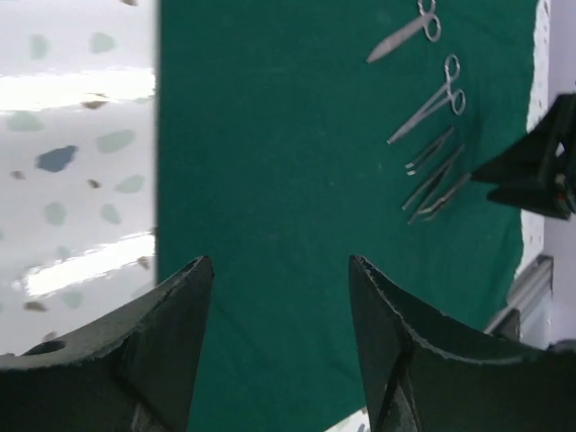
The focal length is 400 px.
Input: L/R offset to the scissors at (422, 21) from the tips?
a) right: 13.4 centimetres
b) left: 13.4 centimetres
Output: a) right: 13.4 centimetres
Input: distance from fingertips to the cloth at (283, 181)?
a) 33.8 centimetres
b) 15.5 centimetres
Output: b) 15.5 centimetres
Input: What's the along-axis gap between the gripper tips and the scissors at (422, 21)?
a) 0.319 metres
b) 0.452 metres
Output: a) 0.319 metres
